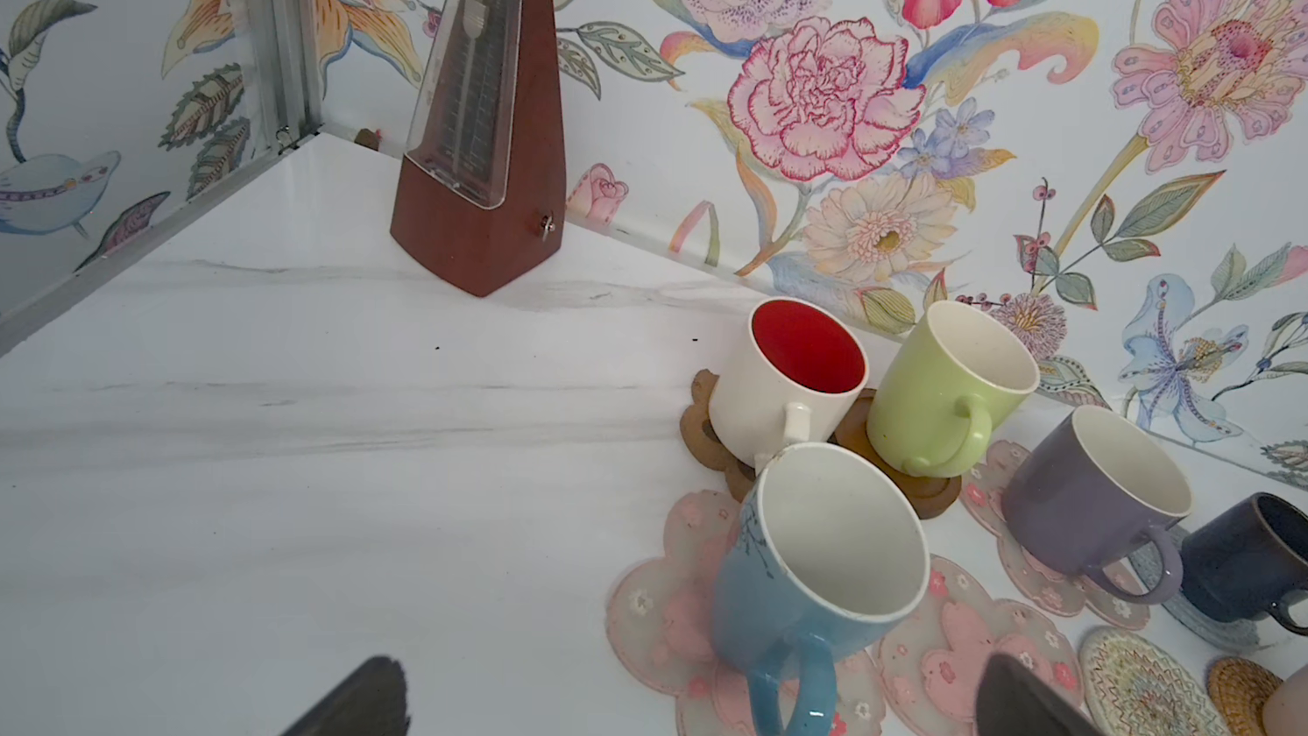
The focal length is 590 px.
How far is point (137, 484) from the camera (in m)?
0.276
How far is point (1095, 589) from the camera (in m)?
0.433
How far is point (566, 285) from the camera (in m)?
0.475
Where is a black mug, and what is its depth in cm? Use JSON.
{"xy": [1263, 559], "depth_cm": 40.4}
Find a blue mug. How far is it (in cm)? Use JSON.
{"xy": [837, 548], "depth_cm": 29.6}
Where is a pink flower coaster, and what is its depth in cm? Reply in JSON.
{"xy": [661, 599], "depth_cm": 32.0}
